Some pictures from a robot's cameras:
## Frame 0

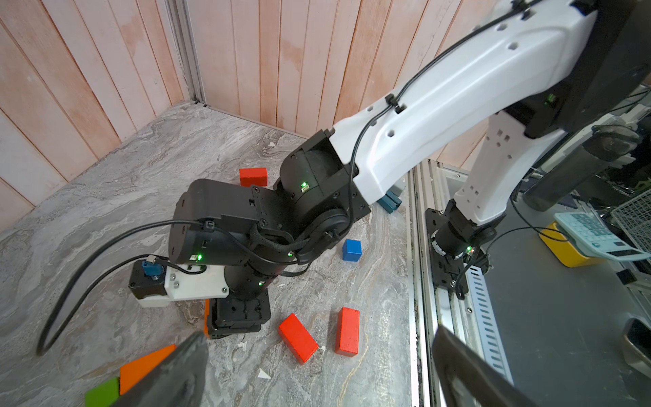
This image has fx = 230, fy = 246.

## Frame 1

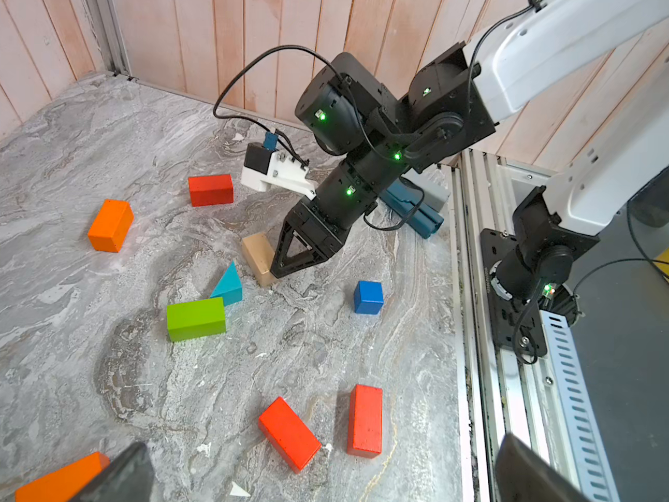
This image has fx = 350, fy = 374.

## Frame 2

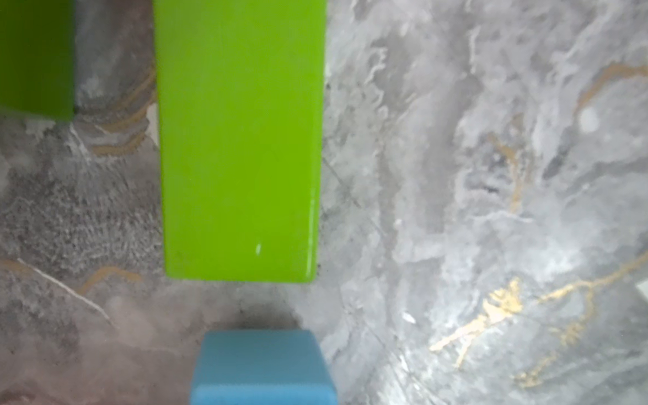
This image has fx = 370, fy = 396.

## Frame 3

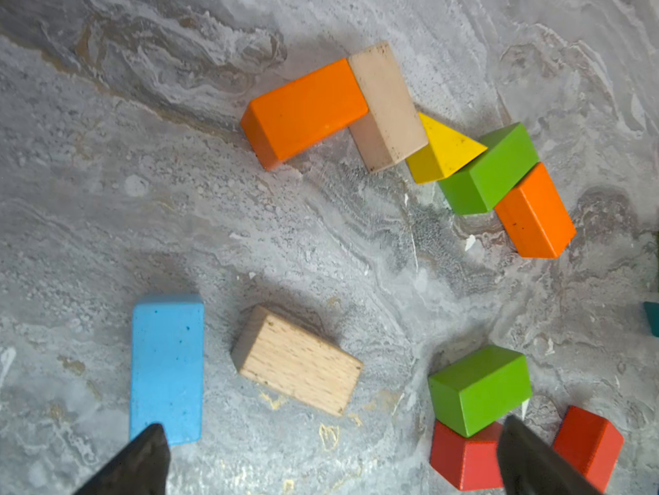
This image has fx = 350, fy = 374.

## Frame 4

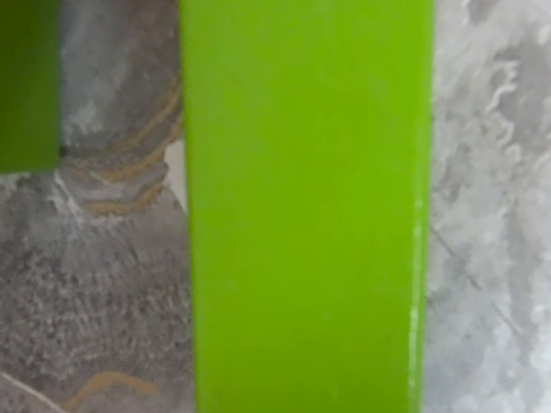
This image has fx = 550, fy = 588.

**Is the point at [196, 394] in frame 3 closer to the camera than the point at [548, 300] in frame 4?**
Nope.

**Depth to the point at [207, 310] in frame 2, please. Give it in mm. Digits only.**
92

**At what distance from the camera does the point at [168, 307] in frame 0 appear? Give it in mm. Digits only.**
349

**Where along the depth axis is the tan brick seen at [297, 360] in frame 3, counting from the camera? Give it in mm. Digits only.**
170

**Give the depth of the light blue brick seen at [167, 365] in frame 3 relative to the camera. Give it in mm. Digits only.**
149

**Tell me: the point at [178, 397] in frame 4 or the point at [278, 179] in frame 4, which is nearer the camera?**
point at [278, 179] in frame 4

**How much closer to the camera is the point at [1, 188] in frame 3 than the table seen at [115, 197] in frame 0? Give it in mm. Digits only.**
298

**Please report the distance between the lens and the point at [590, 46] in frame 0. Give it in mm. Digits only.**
171

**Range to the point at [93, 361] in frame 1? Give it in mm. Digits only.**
355

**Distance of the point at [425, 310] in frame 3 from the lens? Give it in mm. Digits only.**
234

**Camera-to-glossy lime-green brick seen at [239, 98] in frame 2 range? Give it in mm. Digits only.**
61

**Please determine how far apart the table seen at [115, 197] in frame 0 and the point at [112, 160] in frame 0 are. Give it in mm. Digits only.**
109

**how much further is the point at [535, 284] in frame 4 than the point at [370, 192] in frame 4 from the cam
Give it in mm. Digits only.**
24

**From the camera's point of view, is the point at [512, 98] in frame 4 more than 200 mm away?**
Nope.

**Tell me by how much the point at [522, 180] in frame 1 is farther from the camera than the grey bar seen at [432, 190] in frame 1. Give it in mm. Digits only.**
111

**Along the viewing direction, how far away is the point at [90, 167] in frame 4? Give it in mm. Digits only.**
96

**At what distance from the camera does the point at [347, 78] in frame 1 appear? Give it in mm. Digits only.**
305

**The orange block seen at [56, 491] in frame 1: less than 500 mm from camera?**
Yep.

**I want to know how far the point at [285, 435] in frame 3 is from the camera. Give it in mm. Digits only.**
197

